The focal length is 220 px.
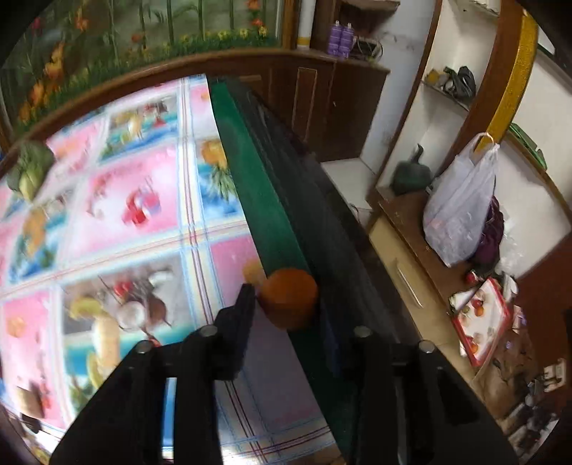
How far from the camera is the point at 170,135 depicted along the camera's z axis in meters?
0.238

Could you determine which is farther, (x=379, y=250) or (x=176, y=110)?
(x=379, y=250)

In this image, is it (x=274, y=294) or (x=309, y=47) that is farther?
(x=309, y=47)

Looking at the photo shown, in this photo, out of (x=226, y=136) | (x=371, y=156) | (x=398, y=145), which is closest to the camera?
(x=226, y=136)

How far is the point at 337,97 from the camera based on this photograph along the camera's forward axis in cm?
101.3

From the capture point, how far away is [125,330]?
108mm

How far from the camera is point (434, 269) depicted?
612mm

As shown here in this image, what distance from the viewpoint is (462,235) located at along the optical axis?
55.2cm

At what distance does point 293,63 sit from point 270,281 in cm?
120.6

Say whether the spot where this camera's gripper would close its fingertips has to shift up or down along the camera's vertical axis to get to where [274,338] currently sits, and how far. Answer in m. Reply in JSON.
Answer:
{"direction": "down", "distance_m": 0.023}

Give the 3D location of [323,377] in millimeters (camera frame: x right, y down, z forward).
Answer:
(23, 81, 106)

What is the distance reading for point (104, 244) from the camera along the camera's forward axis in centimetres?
14.2

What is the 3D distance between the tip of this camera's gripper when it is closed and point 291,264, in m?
0.026

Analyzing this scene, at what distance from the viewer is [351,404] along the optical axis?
0.096 metres

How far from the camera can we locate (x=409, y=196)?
0.804 metres

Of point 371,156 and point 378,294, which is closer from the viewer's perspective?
point 378,294

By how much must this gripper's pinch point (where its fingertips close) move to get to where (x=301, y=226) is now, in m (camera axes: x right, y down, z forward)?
(0.013, -0.044, 0.037)

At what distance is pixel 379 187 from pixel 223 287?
3.975ft

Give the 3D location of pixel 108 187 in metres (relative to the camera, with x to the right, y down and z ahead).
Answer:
(-0.191, -0.053, 0.180)

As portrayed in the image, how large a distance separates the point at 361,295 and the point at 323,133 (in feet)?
4.172

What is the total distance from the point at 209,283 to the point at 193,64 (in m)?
1.088

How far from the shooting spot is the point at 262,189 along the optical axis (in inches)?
7.37

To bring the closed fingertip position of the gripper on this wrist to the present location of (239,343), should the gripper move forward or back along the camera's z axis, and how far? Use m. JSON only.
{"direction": "back", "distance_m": 0.055}

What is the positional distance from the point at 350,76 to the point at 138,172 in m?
1.187

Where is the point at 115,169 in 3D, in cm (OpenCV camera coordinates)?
(-19.9, -7.9, 19.7)

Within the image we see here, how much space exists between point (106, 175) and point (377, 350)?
11.63 inches

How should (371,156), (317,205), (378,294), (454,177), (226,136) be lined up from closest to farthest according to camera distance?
(378,294), (317,205), (226,136), (454,177), (371,156)
